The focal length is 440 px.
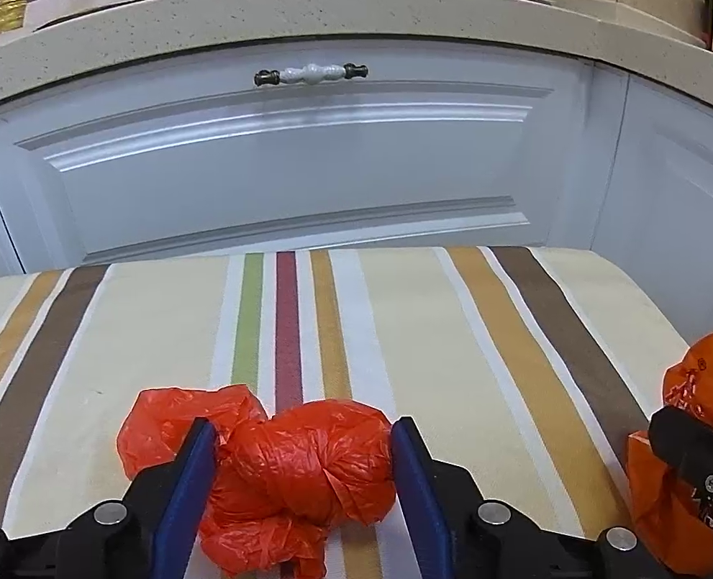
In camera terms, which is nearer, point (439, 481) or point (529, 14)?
point (439, 481)

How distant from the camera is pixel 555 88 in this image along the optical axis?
1.711ft

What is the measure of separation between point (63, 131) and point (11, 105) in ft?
0.234

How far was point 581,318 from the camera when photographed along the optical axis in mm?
231

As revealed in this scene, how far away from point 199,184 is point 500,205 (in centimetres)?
41.4

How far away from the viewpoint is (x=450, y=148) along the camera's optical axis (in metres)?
0.534

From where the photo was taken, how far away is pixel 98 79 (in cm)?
36.0

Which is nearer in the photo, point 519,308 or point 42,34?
point 519,308

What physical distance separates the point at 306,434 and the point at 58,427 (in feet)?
0.424

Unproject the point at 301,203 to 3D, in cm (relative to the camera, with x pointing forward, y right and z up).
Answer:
(51.6, -6.4, 10.2)

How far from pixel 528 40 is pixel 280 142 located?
0.331m

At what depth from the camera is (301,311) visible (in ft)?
0.757

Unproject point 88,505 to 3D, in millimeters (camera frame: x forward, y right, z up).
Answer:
(131, -100, -81)

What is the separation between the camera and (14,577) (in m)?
0.048

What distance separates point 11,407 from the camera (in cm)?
16.4

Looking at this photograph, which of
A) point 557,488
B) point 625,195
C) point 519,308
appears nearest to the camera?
point 557,488

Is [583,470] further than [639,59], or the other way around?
[639,59]

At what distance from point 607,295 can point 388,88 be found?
338 mm

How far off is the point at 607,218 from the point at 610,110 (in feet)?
0.520

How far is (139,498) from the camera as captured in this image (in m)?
0.074

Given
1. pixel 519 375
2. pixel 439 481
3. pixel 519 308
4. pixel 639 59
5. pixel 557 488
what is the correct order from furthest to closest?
pixel 639 59, pixel 519 308, pixel 519 375, pixel 557 488, pixel 439 481

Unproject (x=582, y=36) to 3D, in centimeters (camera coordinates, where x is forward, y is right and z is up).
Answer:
(46.3, 30.7, 33.6)

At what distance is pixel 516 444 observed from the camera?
0.539ft
